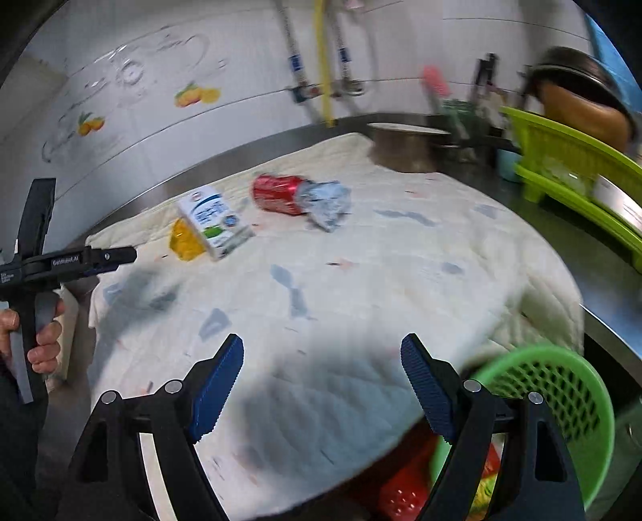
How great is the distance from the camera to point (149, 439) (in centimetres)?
14.4

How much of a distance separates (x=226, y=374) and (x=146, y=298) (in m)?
0.31

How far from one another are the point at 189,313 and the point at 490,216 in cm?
44.2

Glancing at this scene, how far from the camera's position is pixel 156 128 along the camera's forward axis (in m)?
0.36

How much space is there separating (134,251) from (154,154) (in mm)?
327

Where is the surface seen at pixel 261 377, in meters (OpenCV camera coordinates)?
(-0.050, 0.089, 0.191)

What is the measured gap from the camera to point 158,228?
0.43 metres

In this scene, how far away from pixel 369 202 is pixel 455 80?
2.037 feet

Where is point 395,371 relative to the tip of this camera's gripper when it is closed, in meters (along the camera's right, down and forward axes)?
(0.058, 0.041, 0.046)

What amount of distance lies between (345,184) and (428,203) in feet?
0.58

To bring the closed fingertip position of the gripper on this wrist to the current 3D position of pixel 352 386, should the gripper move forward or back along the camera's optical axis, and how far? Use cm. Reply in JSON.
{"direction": "forward", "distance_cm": 4.4}

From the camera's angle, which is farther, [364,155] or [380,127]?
[364,155]

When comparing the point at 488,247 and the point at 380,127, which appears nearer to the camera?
the point at 488,247

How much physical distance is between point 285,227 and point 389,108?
543 mm

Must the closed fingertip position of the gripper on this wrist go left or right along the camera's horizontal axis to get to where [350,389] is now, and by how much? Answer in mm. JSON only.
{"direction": "right", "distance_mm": 22}

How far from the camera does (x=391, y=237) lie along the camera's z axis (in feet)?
1.01

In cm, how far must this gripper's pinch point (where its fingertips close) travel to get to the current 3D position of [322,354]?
7.7

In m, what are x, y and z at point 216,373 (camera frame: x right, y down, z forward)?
(-0.039, 0.039, 0.083)

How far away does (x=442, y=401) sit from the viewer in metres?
0.07

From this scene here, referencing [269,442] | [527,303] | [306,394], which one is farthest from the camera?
[527,303]

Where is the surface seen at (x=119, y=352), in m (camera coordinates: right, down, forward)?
(-0.257, 0.103, 0.226)

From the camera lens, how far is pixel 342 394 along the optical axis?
6.66 inches

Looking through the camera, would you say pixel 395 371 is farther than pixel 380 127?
No

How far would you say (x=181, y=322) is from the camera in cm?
25.6

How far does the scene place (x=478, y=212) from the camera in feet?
1.04

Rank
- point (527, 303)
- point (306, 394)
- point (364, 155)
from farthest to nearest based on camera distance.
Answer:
point (364, 155) > point (527, 303) > point (306, 394)

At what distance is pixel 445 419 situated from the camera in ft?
0.21
